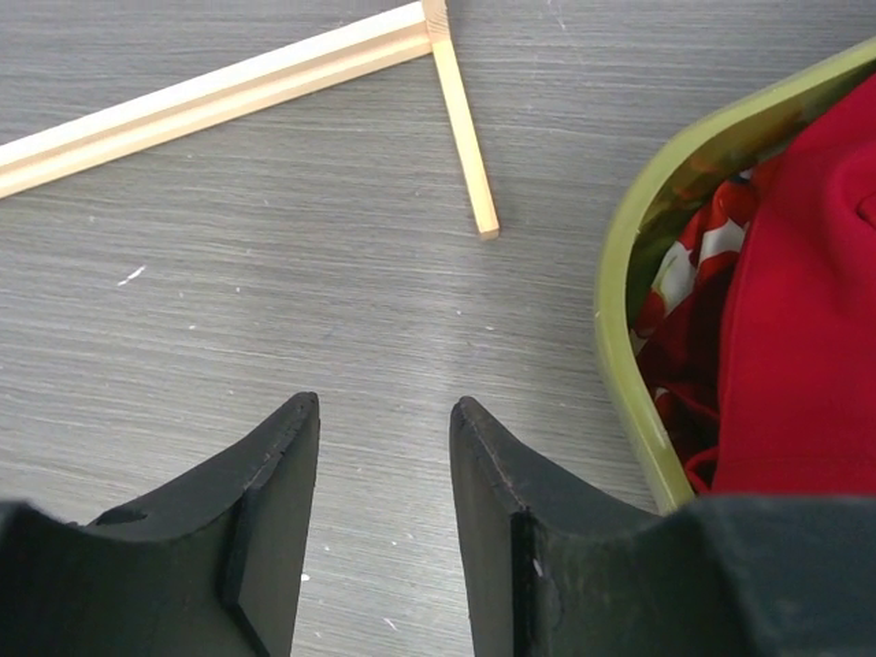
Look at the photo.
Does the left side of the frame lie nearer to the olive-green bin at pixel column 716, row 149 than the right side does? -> no
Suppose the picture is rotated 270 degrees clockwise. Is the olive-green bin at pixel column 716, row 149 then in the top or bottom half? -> top
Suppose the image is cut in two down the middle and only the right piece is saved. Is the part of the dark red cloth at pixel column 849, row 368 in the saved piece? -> yes
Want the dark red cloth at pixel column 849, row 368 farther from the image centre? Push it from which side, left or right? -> left
